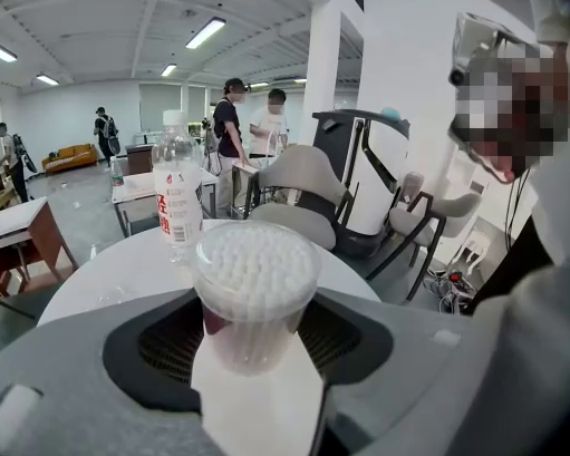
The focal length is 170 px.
Operator: i need the depth for the point at <365, 272>
Robot: About 1.31 m
Operator: Estimate depth: the cotton swab container. If it isn't there, say skip.
Robot: About 0.06 m
